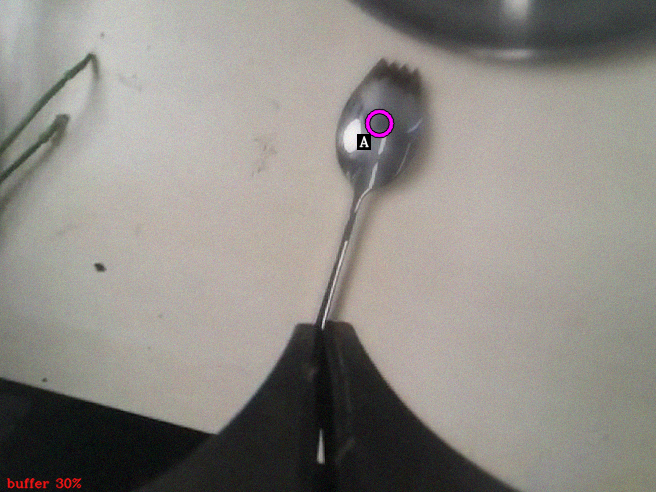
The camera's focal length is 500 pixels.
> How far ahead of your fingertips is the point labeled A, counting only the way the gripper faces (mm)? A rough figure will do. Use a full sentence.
For the fingertips to be even with the point labeled A, the arm must advance 139 mm.
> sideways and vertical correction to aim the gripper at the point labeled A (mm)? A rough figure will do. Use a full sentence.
To point right at the point labeled A, I need to shift 27 mm right and 34 mm up.
